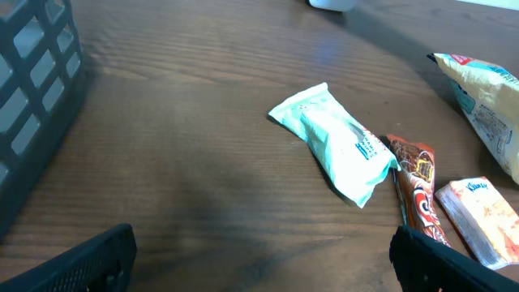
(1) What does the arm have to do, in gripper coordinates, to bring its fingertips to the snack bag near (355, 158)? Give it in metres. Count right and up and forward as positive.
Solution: (+0.083, -0.038, +0.130)
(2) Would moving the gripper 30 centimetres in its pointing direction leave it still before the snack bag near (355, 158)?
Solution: No
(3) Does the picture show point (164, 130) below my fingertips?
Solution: No
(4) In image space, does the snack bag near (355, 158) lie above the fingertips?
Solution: Yes
